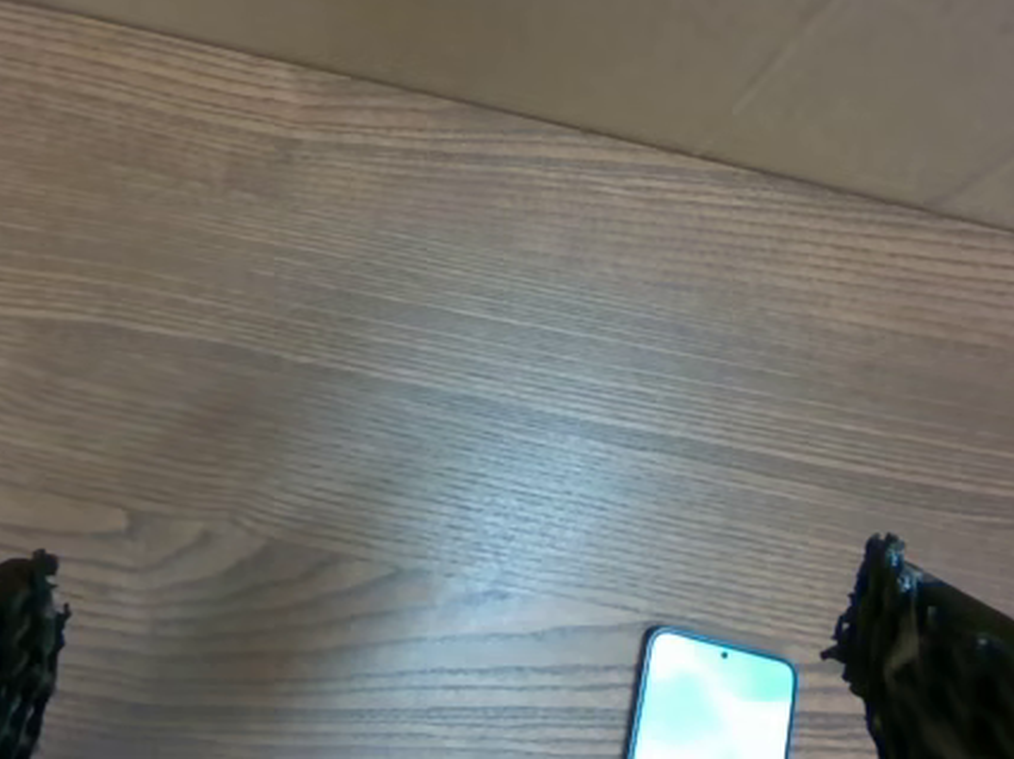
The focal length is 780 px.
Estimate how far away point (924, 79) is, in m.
0.357
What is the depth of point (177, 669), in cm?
35.8
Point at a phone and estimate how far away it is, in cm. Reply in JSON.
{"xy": [716, 695], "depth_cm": 37.1}
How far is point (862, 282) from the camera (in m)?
0.439
